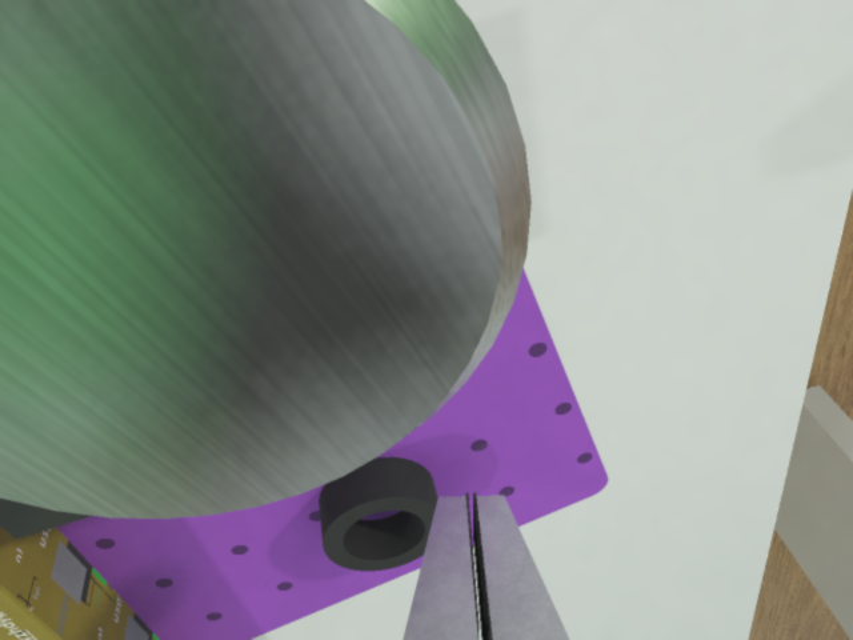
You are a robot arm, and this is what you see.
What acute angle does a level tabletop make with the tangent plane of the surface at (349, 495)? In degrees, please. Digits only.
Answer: 90
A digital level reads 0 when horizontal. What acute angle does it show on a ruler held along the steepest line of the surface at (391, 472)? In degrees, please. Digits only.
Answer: 90
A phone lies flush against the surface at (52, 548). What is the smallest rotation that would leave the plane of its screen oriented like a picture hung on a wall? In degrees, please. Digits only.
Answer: 0
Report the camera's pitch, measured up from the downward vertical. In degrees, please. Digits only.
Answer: 41
